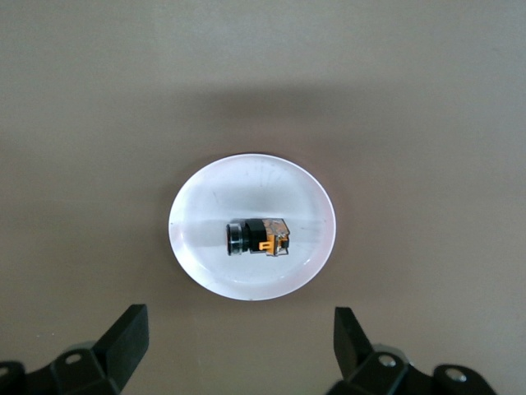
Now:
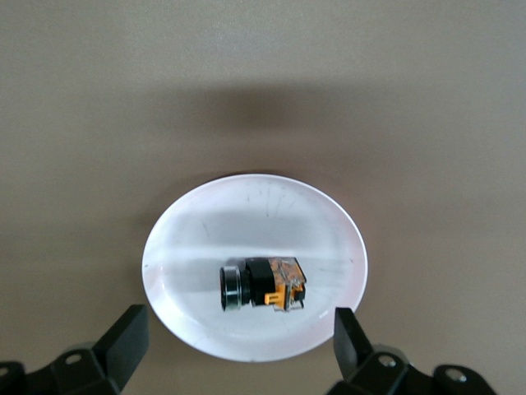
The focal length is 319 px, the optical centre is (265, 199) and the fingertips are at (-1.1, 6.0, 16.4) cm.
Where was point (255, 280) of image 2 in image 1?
[252, 231]
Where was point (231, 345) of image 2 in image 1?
[234, 288]
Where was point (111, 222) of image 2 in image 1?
[145, 192]
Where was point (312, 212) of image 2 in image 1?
[295, 184]
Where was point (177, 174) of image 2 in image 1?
[194, 155]
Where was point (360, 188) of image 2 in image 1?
[334, 166]
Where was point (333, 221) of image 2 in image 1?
[310, 191]
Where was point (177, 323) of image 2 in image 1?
[193, 270]
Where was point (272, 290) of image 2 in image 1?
[264, 240]
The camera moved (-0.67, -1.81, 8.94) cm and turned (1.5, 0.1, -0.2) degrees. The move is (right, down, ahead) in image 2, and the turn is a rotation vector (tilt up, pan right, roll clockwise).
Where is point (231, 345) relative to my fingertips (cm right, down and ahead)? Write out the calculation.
Same point in image 1: (234, 288)
Lens distortion: small
Without the rotation = (234, 288) rotated by (-1.5, -0.1, 0.2) degrees = (233, 297)
Shift in y = 297 − 345 = -48 px
Pixels from centre = 297 − 199 = 98 px
Depth = (focal length × move down − pixels from centre × move ahead) / shift = (319 × (-1.81) − 98 × 8.94) / (-48) = (-577.39 − 876.12) / (-48) = -1453.51 / (-48) = 30.3 cm
Right of the camera = (x − centre x) × depth / focal length = (231 − 265) × 30.3 / 319 = -3.2 cm
Down from the camera = (y − centre y) × depth / focal length = (345 − 199) × 30.3 / 319 = 13.9 cm
Offset = (right, down, depth) − fingertips = (-3.2, 13.9, 30.3) − (-1.1, 6.0, 16.4) = (-2.1, 7.9, 13.9) cm
Between the fingers? no
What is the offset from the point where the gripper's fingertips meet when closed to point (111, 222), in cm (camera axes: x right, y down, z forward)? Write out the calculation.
Same point in image 1: (145, 192)
Lens distortion: small
Without the rotation = (145, 192) rotated by (-1.5, -0.1, 0.2) degrees = (144, 200)
Shift in x = 144 − 111 = 33 px
Pixels from centre = 144 − 265 = -121 px
Depth = (focal length × move right − pixels from centre × move ahead) / shift = (319 × (-0.67) − (-121) × 8.94) / 33 = (-213.73 − (-1081.74)) / 33 = 868.01 / 33 = 26.3 cm
Right of the camera = (x − centre x) × depth / focal length = (111 − 265) × 26.3 / 319 = -12.7 cm
Down from the camera = (y − centre y) × depth / focal length = (222 − 199) × 26.3 / 319 = 1.9 cm
Offset = (right, down, depth) − fingertips = (-12.7, 1.9, 26.3) − (-1.1, 6.0, 16.4) = (-11.6, -4.1, 9.9) cm
Between the fingers? no
